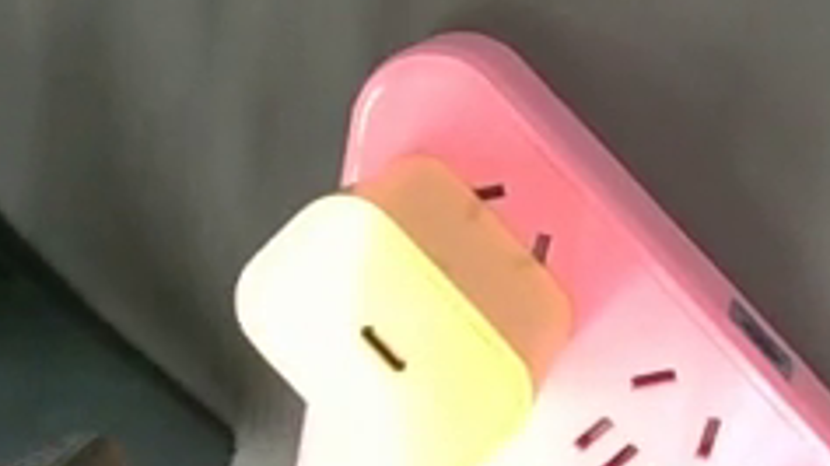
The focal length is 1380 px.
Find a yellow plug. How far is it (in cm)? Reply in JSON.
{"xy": [400, 310], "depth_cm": 18.9}
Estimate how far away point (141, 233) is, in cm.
28.9
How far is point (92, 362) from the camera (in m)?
0.264
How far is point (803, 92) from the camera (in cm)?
23.8
